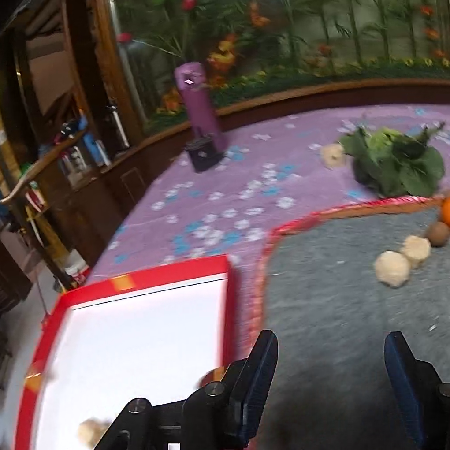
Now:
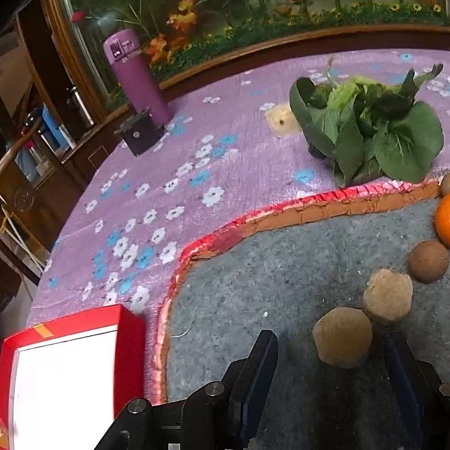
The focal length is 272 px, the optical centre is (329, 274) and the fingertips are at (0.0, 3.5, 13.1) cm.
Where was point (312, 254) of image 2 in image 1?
[367, 232]
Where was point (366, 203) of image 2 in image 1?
[397, 207]
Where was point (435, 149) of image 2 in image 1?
[440, 176]
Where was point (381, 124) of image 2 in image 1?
[405, 161]
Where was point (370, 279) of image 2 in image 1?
[404, 241]
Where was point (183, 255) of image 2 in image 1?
[274, 233]
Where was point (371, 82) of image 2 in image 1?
[398, 133]
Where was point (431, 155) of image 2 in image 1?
[438, 179]
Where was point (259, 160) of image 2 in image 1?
[318, 182]
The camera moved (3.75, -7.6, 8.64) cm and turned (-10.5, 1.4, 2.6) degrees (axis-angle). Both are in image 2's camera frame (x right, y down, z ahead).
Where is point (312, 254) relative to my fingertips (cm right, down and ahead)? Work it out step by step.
Match in image 1: (367, 232)
Lens distortion: small
With the camera's turn undone = (367, 232) rotated by (10.5, -1.4, -2.6) degrees = (359, 177)
Parallax in y = 177 - 254 = -77 px
Pixels from centre = 177 - 274 = -97 px
Depth = (focal length × move down - pixels from centre × move ahead) / parallax = (272 × (-7.6) - (-97) × 8.64) / (-77) = (-2067.2 - (-838.08)) / (-77) = -1229.12 / (-77) = 16.0 cm
Right of the camera = (x - centre x) × depth / focal length = (312 - 329) × 16.0 / 272 = -1.0 cm
Down from the camera = (y - centre y) × depth / focal length = (254 - 274) × 16.0 / 272 = -1.2 cm
Offset = (right, down, depth) - fingertips = (-1.0, -1.2, 16.0) - (0.0, 3.5, 13.1) = (-1.0, -4.7, 2.9) cm
Is that point where the fingertips would close? no
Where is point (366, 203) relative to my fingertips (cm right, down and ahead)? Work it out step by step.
Match in image 1: (397, 207)
Lens distortion: small
With the camera's turn undone = (397, 207) rotated by (10.5, -1.4, -2.6) degrees = (390, 148)
Parallax in y = 148 - 203 = -55 px
Pixels from centre = 148 - 274 = -126 px
Depth = (focal length × move down - pixels from centre × move ahead) / parallax = (272 × (-7.6) - (-126) × 8.64) / (-55) = (-2067.2 - (-1088.64)) / (-55) = -978.56 / (-55) = 17.8 cm
Right of the camera ≈ 2.4 cm
Down from the camera ≈ -4.8 cm
Offset = (right, down, depth) - fingertips = (2.4, -4.8, 17.8) - (0.0, 3.5, 13.1) = (2.4, -8.3, 4.7) cm
Is that point where the fingertips would close? no
